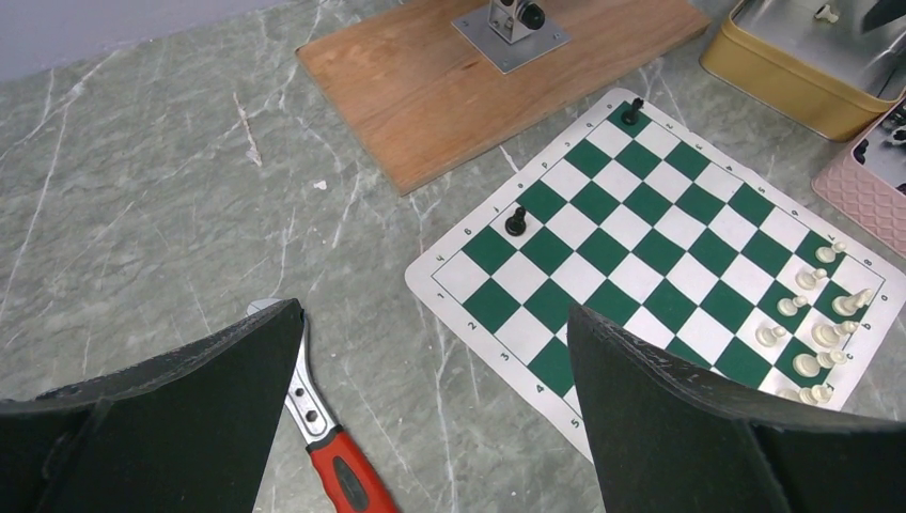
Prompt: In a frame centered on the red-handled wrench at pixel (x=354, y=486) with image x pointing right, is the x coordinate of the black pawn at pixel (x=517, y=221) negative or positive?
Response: positive

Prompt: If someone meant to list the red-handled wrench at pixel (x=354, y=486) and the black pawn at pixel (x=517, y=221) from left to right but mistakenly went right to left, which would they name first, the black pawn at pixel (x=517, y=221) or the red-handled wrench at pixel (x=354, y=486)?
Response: the black pawn

